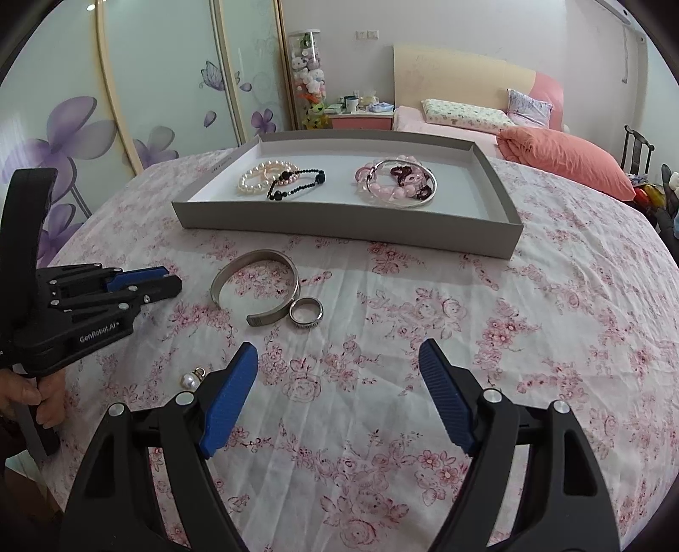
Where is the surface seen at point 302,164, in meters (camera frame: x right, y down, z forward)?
(-0.048, -0.148, 0.324)

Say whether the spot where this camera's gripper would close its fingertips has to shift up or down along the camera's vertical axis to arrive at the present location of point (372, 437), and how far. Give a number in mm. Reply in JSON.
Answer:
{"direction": "down", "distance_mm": 42}

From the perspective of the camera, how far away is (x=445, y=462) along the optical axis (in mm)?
95

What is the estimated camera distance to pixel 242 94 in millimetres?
1246

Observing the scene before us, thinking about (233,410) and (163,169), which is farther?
(163,169)

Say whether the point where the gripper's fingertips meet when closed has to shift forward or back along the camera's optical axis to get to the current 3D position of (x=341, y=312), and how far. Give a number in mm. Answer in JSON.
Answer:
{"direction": "forward", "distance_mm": 33}

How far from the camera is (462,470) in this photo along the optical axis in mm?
90

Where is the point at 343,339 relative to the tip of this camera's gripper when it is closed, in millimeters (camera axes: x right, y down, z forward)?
(2, 0, 21)

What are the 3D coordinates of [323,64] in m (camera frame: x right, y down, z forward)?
(-0.131, -1.712, 1.611)

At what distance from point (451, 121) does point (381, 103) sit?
655 millimetres

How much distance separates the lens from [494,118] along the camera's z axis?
1.291 metres

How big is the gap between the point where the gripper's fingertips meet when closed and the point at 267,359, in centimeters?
4.7

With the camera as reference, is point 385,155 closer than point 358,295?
No

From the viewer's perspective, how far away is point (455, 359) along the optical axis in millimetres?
133

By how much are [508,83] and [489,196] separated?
2.115 metres

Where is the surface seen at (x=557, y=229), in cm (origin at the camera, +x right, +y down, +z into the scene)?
(23.5, -5.0, 20.6)

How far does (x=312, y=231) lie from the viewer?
211 mm

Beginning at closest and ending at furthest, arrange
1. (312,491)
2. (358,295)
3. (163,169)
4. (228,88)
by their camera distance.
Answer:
(312,491)
(358,295)
(163,169)
(228,88)

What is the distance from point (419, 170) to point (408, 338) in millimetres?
189

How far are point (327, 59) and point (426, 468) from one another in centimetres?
235.9

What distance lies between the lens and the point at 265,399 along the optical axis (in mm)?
126

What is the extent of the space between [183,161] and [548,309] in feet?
2.047

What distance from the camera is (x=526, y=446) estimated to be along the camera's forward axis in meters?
0.090

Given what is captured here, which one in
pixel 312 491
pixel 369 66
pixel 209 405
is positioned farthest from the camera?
pixel 369 66

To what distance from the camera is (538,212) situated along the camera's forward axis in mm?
228

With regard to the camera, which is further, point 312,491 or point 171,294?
point 171,294

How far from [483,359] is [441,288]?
5.8 cm
